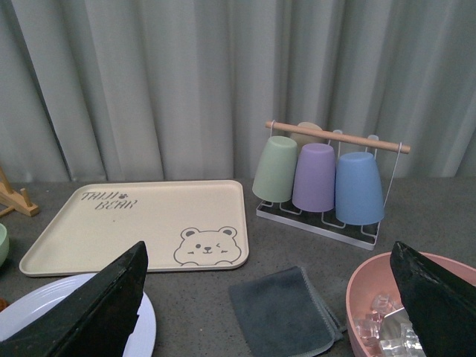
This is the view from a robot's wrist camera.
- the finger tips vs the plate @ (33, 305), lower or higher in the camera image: Higher.
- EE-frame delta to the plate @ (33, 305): Left: 29.1 cm, down: 28.0 cm and forward: 18.8 cm.
